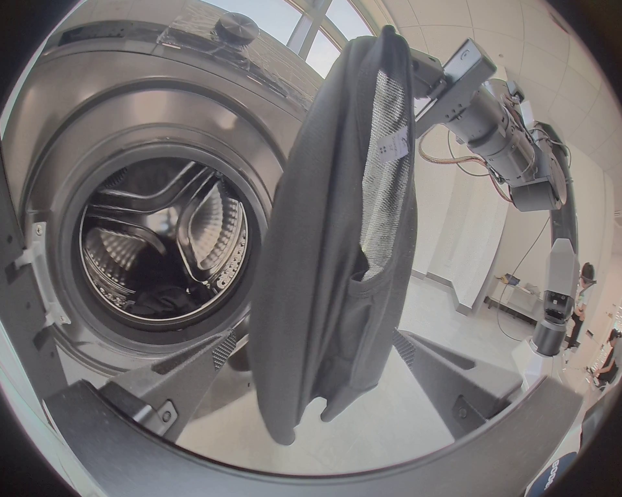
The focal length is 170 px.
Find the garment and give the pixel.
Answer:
(337, 245)

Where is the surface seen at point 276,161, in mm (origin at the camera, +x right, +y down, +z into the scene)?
(-55, -138, 246)

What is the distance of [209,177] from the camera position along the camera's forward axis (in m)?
0.42

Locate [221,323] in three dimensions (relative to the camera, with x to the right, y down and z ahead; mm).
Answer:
(-166, 141, 275)

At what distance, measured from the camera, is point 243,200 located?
0.25 meters

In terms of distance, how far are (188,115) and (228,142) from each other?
62mm

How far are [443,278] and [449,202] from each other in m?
1.09

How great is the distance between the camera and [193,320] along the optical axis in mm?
272

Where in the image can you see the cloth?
(298, 291)

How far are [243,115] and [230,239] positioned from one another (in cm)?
44.1

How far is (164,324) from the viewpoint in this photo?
0.23 m

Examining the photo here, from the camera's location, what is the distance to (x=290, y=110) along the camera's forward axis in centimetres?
21.8

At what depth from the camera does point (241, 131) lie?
0.619 ft

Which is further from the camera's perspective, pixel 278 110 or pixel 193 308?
pixel 193 308

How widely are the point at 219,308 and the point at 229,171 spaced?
0.26m

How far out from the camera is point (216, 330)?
267 millimetres

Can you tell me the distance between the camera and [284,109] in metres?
0.21

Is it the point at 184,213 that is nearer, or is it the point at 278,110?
the point at 278,110

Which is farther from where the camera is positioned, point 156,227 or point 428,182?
point 428,182
